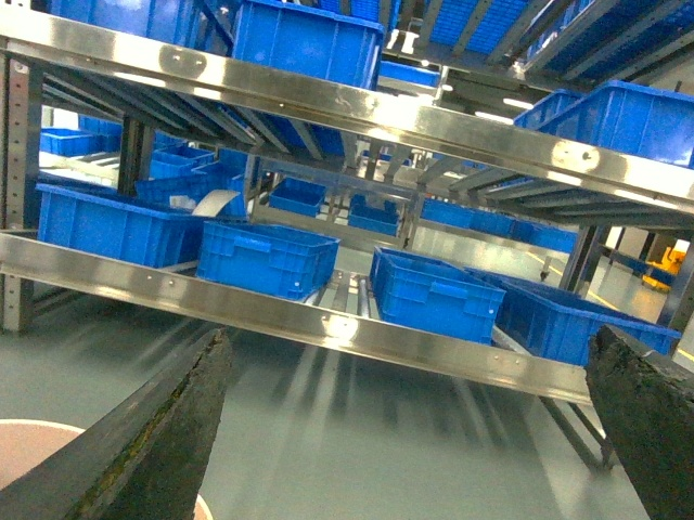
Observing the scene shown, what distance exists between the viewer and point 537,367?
1.182 meters

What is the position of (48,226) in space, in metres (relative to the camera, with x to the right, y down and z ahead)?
(-0.854, -0.120, 1.202)

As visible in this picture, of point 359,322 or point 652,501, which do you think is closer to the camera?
point 652,501

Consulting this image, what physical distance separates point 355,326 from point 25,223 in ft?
3.413

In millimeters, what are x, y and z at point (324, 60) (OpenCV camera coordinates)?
(-82, -549, 1134)

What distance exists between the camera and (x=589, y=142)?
3.849 ft

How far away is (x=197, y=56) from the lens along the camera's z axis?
1091mm

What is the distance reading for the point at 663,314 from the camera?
1220mm

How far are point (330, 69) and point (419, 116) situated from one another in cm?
26.8

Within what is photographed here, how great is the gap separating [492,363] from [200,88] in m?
1.062

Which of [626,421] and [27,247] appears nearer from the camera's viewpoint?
[626,421]

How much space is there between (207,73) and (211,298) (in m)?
0.581

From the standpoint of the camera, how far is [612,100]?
1125 mm

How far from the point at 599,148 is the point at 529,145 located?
0.172 metres

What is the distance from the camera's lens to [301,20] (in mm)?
1114

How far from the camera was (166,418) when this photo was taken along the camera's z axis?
0.241 feet

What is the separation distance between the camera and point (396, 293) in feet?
3.945

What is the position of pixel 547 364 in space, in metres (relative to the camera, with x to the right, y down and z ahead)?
(0.517, 0.257, 1.180)

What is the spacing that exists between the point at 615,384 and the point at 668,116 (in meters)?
1.331

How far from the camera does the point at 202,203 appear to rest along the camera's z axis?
162.7cm
